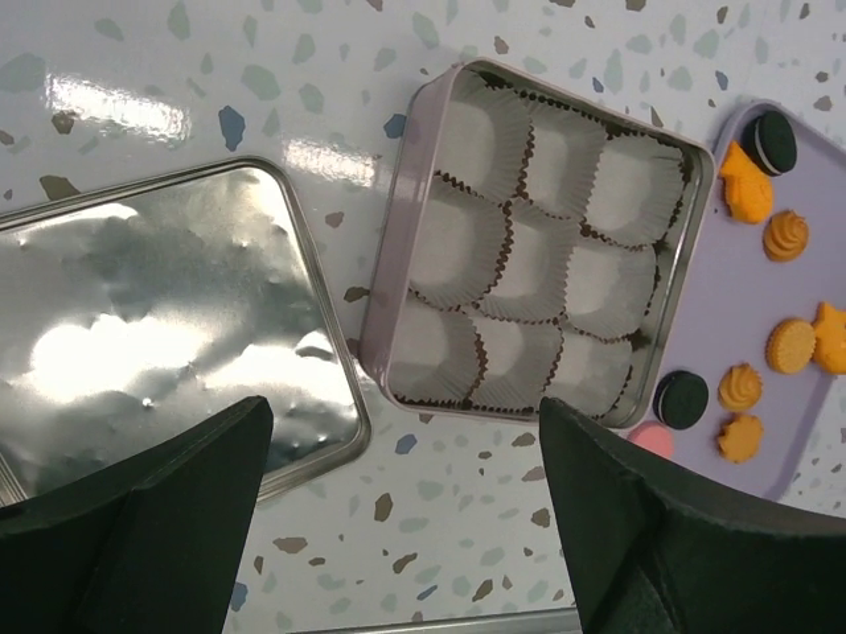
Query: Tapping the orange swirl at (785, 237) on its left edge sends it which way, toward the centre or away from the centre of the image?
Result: away from the centre
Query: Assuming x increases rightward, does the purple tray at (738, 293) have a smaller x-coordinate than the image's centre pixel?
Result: no
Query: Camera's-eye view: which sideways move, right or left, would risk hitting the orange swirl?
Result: right
